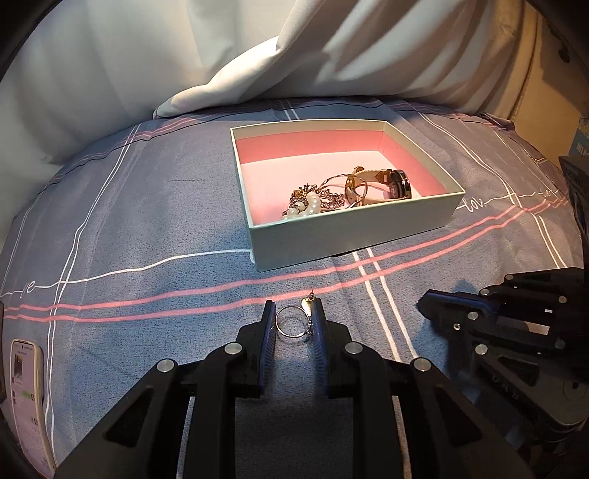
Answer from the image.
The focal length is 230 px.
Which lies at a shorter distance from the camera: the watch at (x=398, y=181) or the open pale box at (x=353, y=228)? the open pale box
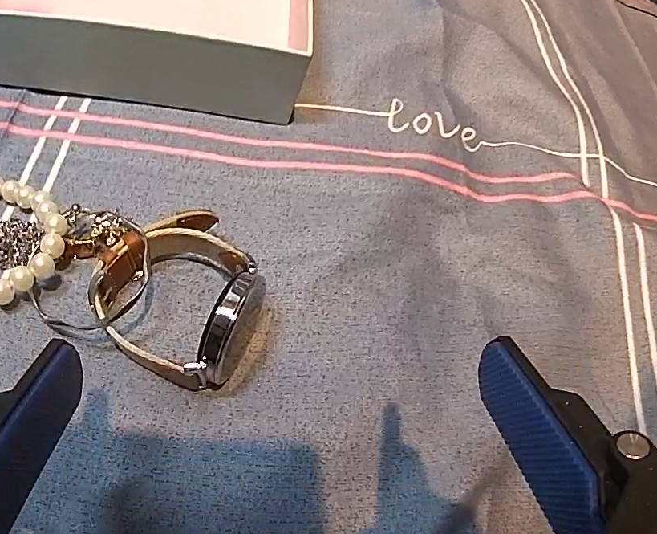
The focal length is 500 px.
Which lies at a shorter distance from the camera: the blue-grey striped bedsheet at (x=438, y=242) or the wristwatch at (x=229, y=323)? the wristwatch
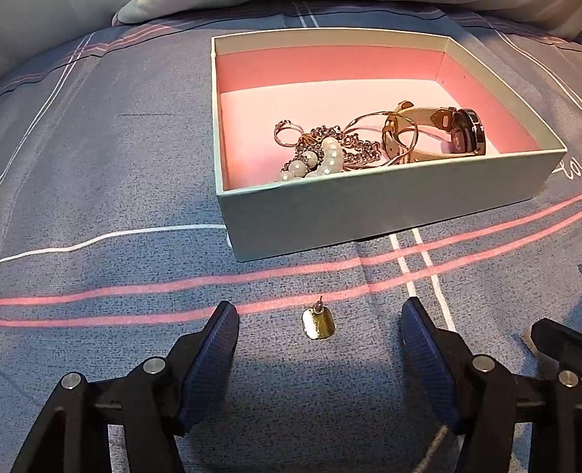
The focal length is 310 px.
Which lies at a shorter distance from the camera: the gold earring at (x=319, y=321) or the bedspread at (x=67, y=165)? the gold earring
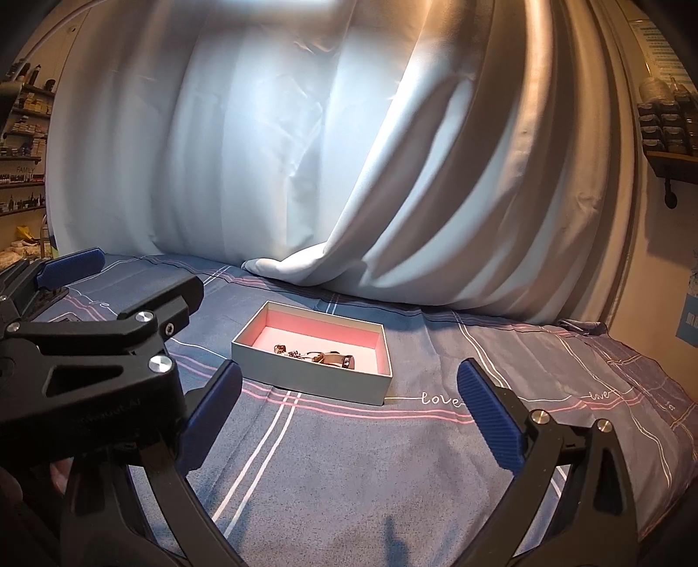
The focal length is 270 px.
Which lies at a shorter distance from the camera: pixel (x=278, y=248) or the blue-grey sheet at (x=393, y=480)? the blue-grey sheet at (x=393, y=480)
